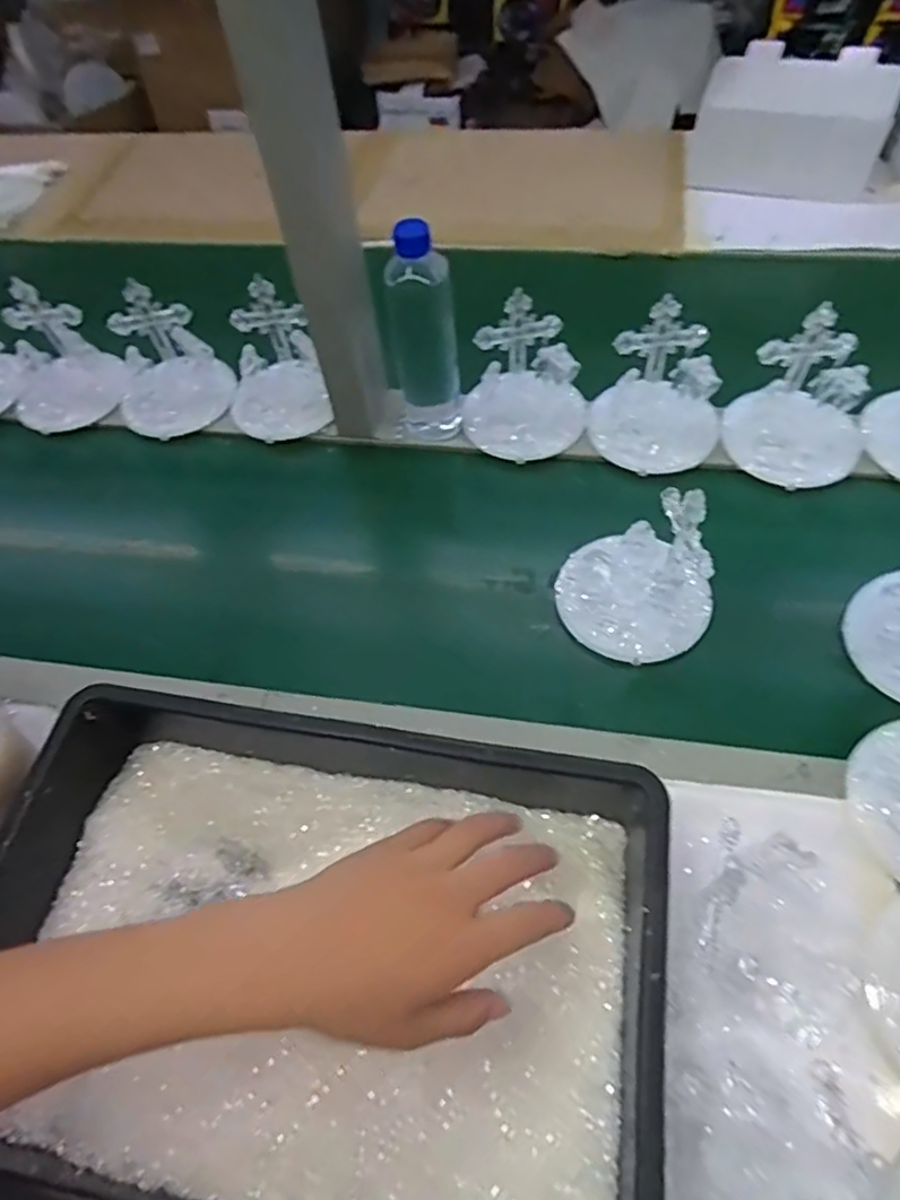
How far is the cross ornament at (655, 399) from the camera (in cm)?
67.4
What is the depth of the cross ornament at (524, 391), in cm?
70.1
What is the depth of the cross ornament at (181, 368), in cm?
75.4
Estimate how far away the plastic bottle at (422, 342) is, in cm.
67.8
